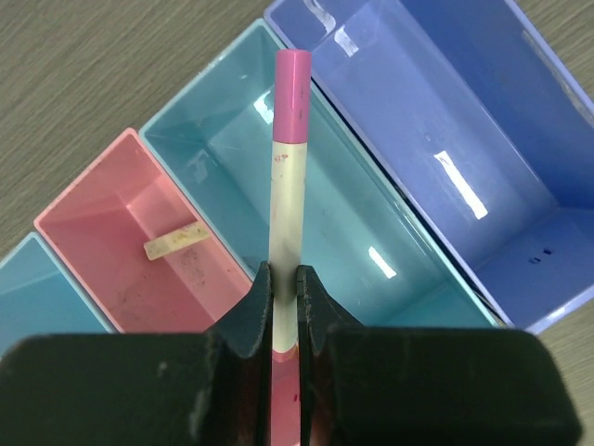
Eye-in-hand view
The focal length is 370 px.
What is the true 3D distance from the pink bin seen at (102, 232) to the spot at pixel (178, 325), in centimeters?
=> 7.1
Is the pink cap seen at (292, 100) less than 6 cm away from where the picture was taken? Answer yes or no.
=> no
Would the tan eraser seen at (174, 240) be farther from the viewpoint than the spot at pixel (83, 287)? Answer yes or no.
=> yes
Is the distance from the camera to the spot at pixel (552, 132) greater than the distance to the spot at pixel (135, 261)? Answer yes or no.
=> no
